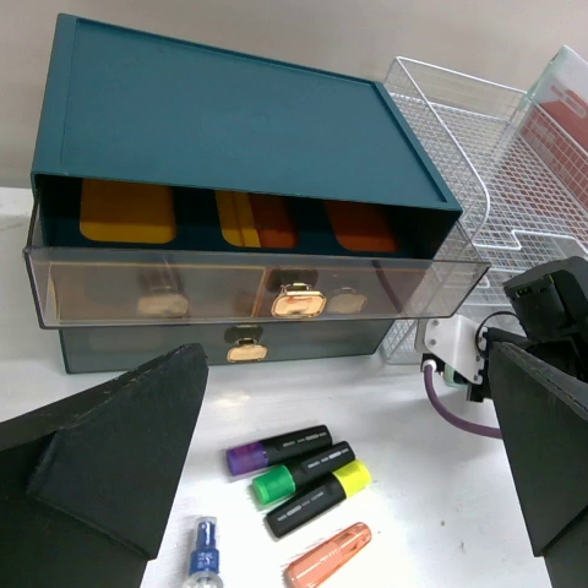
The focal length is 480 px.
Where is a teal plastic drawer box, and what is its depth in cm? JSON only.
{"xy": [216, 184], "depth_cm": 33.8}
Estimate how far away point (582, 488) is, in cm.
8.7
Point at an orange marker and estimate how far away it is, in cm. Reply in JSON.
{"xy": [330, 551], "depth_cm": 41.3}
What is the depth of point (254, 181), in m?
0.355
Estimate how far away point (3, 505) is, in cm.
6.7
